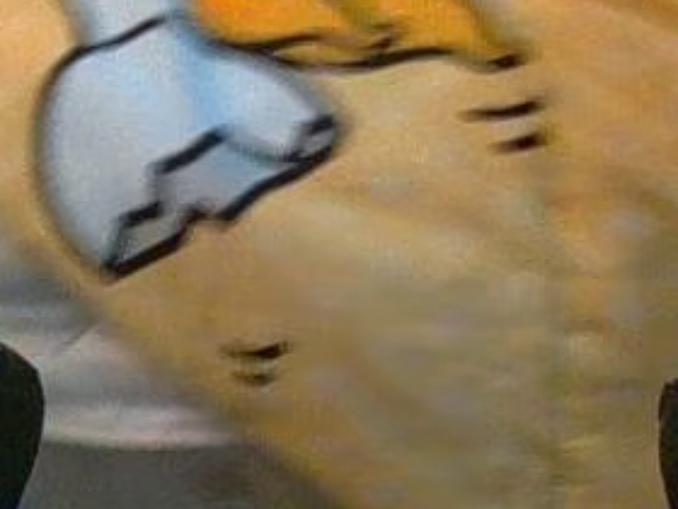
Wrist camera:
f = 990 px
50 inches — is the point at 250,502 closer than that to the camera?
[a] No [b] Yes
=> [b]
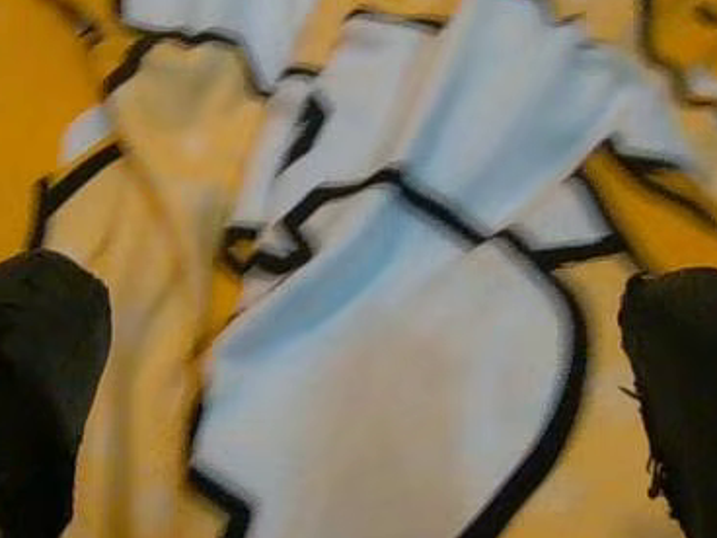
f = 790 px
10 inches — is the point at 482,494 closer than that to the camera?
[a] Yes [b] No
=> [a]
